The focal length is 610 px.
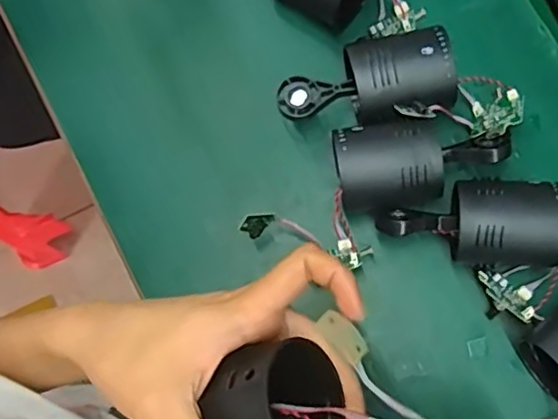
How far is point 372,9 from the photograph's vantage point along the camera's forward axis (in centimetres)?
45.5

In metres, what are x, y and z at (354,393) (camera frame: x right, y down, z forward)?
(0.036, 0.087, 0.281)

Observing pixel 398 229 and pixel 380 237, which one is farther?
pixel 380 237

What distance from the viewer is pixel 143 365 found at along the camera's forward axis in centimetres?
26.8

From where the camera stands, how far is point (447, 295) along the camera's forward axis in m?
0.402

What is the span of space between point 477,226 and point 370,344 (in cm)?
10.6

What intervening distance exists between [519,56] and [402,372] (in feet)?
0.807

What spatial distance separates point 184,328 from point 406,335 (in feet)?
0.590

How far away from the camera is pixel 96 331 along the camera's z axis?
11.45 inches

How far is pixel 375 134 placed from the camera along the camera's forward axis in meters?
0.381

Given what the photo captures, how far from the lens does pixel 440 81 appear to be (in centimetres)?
39.0

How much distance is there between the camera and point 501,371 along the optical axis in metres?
0.387

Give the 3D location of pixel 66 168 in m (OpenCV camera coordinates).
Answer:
(-0.421, -0.078, 1.323)

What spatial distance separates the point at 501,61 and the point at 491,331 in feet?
0.650

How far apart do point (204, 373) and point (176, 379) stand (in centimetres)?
1.2

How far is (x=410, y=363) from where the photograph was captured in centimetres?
38.9

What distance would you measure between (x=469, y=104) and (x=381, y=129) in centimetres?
8.6

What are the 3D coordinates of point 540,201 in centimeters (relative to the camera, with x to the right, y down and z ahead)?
(16.1, -0.5, 35.7)

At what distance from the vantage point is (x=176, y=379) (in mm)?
262
